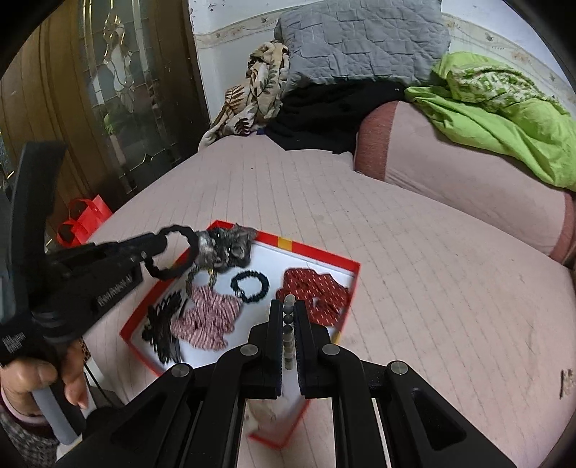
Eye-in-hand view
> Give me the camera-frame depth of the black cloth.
approximately 22.1 inches
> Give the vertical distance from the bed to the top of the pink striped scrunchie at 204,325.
approximately 1.8 inches
